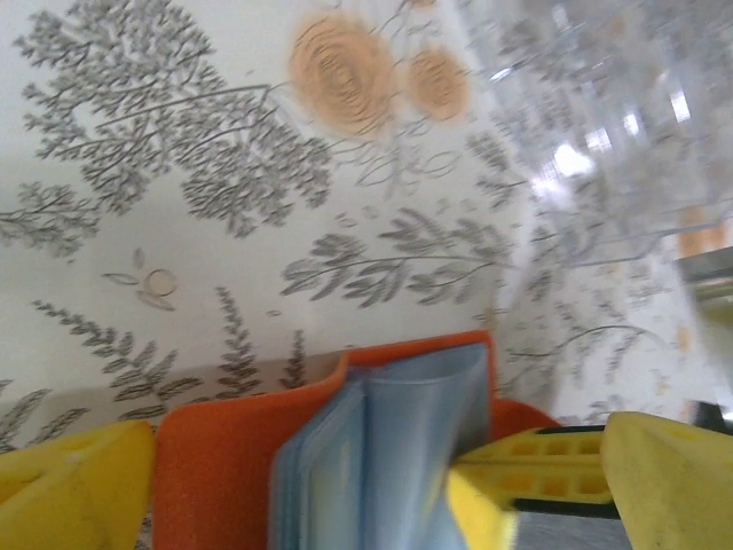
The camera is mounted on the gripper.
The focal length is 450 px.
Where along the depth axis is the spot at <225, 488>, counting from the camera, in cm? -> about 12.2 cm
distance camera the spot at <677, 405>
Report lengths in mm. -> about 278 mm
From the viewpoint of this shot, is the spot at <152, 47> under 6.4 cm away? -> no
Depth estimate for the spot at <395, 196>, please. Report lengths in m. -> about 0.164 m
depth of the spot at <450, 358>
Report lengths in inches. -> about 6.7 in
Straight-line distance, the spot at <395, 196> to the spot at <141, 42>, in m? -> about 0.090 m
